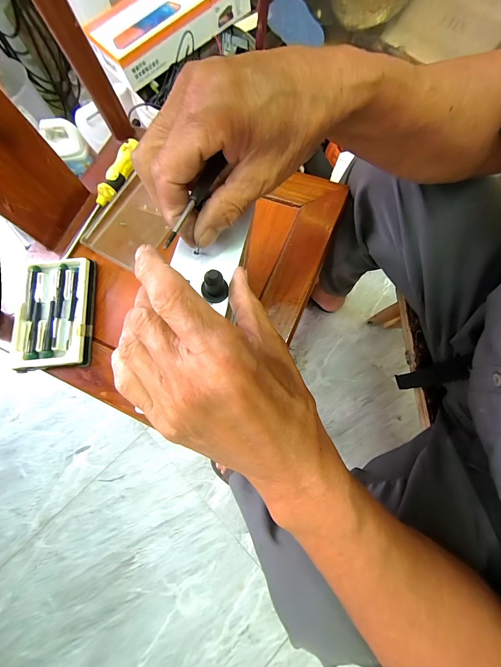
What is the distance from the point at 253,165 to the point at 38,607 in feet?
3.360

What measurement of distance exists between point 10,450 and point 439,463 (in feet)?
3.192

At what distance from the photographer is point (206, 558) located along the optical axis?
647 millimetres

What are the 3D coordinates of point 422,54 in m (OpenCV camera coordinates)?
(0.543, -0.880, 0.803)

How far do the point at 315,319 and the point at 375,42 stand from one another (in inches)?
36.08

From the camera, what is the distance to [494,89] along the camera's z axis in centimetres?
21.0

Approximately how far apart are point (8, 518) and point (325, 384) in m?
0.898

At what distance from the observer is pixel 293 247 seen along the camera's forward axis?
0.374 metres

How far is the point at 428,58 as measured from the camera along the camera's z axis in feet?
2.665

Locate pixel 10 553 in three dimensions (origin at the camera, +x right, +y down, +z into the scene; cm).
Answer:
(-58.9, 54.4, 65.0)

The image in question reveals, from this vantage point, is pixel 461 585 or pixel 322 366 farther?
pixel 322 366

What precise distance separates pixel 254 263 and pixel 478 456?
1.219 feet

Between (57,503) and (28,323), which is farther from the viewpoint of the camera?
(57,503)

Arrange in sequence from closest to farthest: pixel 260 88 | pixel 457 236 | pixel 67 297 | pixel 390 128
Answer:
pixel 260 88, pixel 390 128, pixel 457 236, pixel 67 297

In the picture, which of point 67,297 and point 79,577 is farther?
point 79,577

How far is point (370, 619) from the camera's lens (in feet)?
0.514

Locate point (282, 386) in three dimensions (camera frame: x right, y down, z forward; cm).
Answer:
(1.8, 2.9, 14.0)

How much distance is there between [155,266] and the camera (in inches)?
5.29

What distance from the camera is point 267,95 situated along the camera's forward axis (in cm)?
13.6

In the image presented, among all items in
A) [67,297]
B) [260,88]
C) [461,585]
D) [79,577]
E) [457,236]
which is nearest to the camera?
[260,88]

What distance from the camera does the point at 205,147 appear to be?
140 millimetres

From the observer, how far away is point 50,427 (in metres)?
0.724

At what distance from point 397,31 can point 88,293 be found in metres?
1.205
